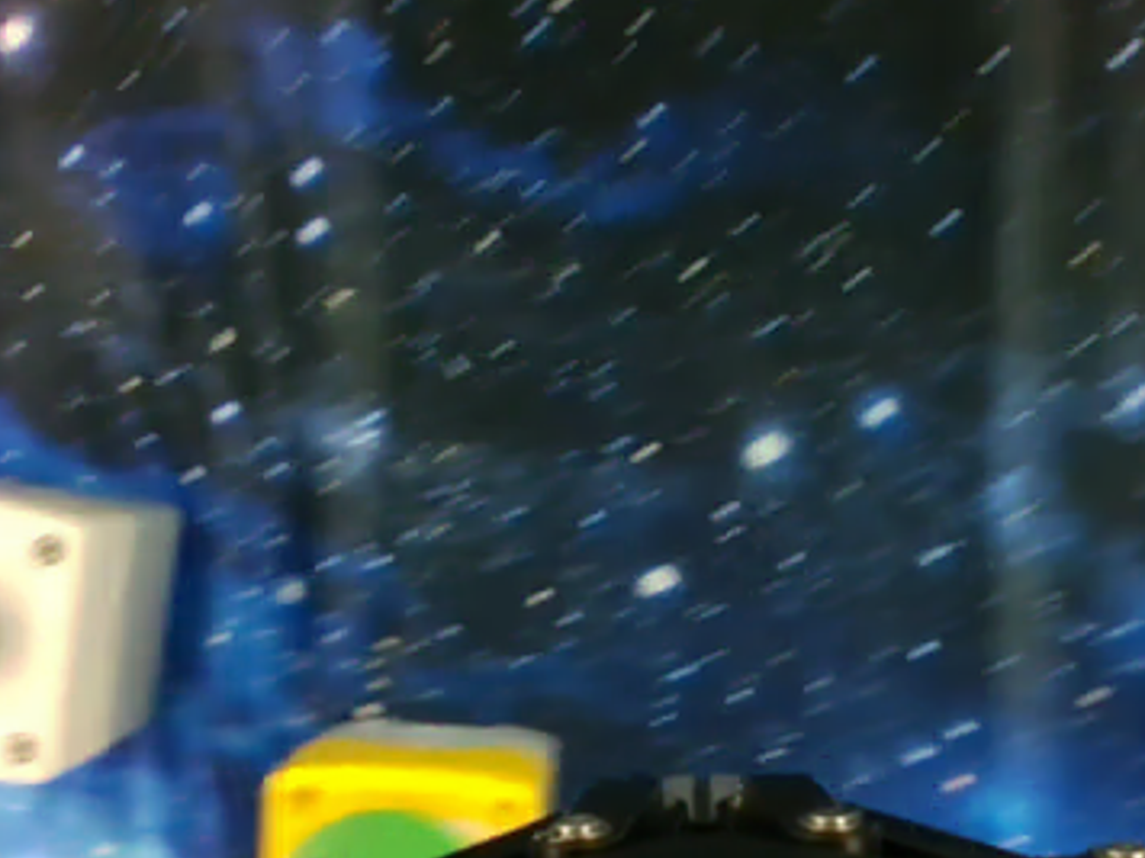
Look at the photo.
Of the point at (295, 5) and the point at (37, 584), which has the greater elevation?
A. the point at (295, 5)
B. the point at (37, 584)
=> B
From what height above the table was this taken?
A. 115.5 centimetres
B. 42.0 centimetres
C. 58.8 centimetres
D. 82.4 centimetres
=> B
